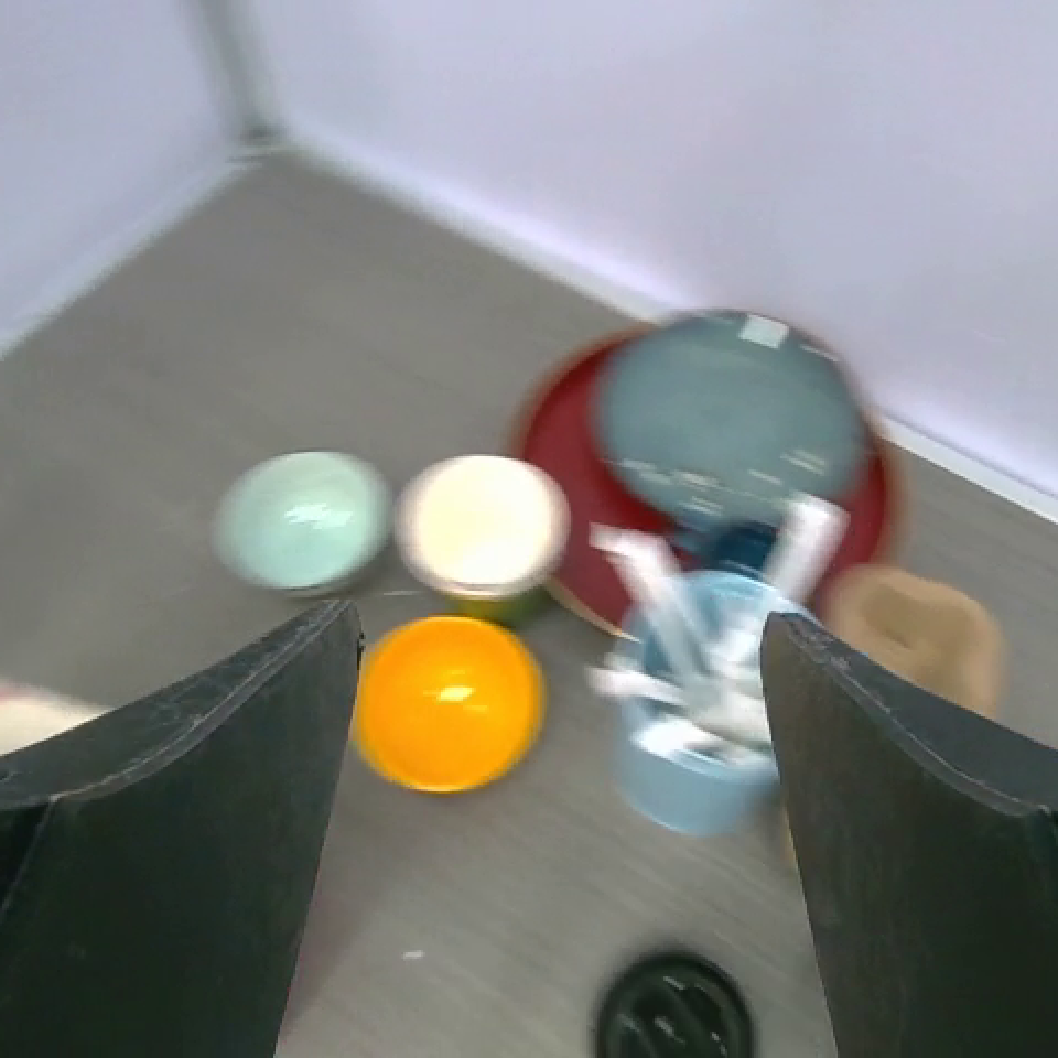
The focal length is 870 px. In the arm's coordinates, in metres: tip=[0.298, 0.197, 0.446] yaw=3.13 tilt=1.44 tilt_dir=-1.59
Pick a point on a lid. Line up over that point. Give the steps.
Lid: pixel (673, 1003)
Where the gripper would land: (555, 947)
Error right in the image ≈ 0.064 m
Error up in the image ≈ -0.032 m
Image right, in the arm's axes = (cos(yaw), sin(yaw)) = (cos(3.13), sin(3.13)) = (-1.000, 0.012)
Image up, in the arm's axes = (-sin(yaw), cos(yaw)) = (-0.012, -1.000)
Move = error right * image right + error up * image up = 0.064 * (-1.000, 0.012) + (-0.032) * (-0.012, -1.000) = (-0.064, 0.033) m
Goal = tip + move = (0.298, 0.197) + (-0.064, 0.033) = (0.234, 0.230) m
Distance to move = sqrt((-0.064)^2 + 0.033^2) = 0.072 m
Lined up before moving (within 0.02 m)? 0.072 >= 0.02, so no
